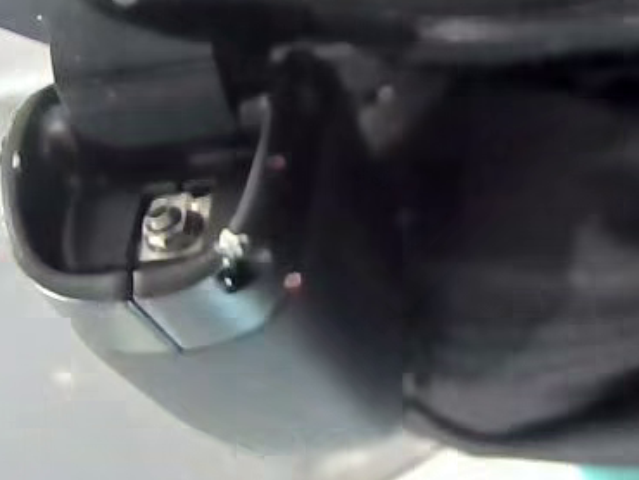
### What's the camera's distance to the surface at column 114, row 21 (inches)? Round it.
3

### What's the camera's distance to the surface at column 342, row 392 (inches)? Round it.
3

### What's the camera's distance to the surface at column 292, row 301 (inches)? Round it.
3

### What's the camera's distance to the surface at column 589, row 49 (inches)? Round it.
3

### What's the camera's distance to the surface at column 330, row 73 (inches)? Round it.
3

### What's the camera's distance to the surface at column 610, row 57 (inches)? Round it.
3

